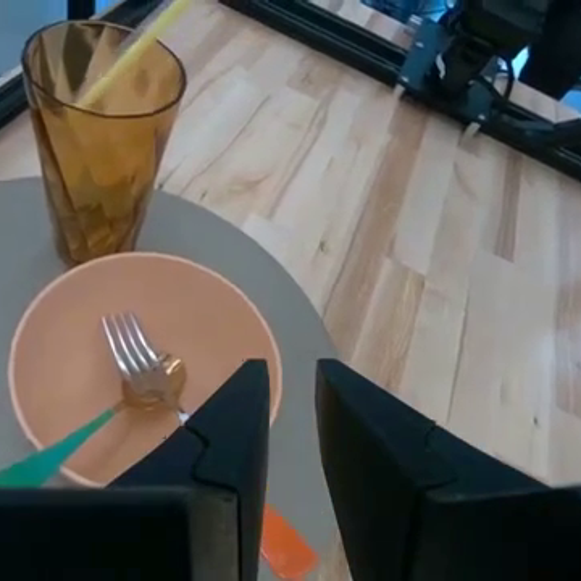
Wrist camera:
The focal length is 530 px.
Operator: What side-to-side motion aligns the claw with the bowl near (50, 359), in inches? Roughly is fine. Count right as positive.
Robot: -5
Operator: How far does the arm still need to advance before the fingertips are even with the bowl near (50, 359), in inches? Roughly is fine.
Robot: 7
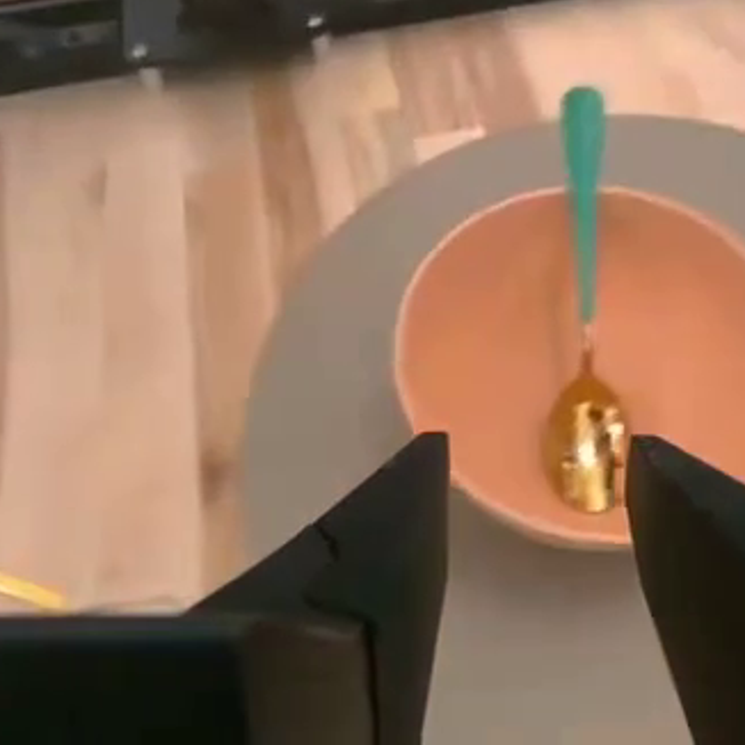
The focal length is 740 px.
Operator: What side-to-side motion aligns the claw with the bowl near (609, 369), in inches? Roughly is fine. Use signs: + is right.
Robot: +2
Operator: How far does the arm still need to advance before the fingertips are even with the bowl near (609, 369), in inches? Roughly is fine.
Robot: 9
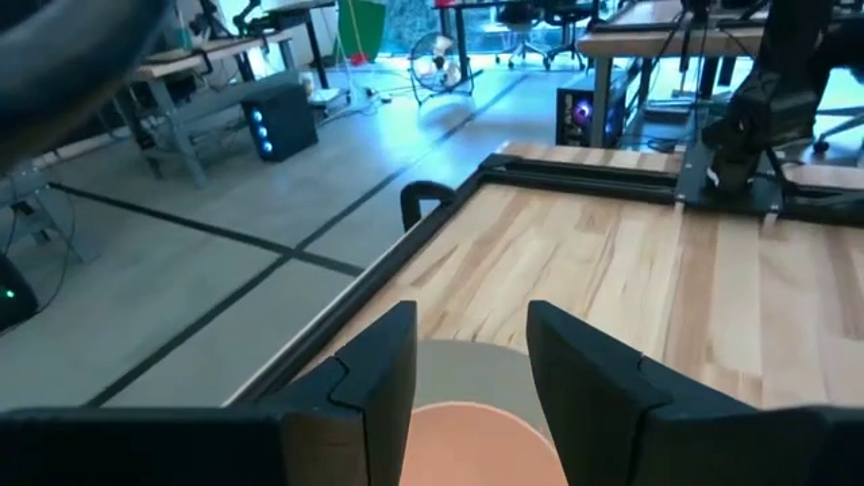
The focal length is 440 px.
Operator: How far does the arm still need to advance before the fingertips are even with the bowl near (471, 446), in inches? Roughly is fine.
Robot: 6
